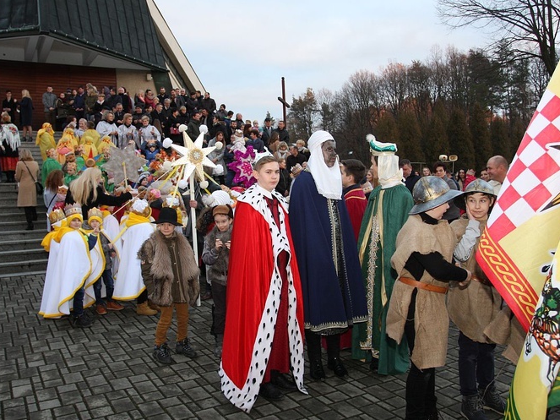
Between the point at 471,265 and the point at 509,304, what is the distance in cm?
170

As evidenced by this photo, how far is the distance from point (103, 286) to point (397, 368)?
474 cm

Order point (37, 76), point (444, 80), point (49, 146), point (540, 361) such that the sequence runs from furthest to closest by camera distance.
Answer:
point (444, 80) → point (37, 76) → point (49, 146) → point (540, 361)

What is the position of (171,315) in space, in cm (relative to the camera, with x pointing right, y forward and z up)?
(-122, 528, -118)

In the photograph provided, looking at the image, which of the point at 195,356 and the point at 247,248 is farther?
the point at 195,356

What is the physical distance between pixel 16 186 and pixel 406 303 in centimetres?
1248

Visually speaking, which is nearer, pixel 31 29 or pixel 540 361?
pixel 540 361

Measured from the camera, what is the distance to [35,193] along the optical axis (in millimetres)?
11301

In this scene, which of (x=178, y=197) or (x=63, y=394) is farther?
(x=178, y=197)

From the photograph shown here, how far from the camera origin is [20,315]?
690cm

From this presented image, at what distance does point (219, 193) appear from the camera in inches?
272

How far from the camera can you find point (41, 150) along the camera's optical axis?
537 inches

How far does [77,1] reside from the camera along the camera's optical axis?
801 inches

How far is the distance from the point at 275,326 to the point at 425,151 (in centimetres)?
3832

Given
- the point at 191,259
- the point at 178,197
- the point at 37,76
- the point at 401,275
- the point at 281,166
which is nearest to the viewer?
the point at 401,275

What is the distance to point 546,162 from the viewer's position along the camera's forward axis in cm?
235

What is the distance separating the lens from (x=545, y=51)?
17154 millimetres

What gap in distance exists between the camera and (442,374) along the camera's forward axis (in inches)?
192

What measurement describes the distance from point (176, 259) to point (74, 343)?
6.03ft

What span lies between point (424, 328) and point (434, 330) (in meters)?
0.08

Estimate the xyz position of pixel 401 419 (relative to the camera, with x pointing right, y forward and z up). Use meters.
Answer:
(1.00, 3.96, -1.73)

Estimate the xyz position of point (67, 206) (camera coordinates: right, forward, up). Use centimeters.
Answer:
(-340, 750, 5)

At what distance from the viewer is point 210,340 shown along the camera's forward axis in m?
5.96
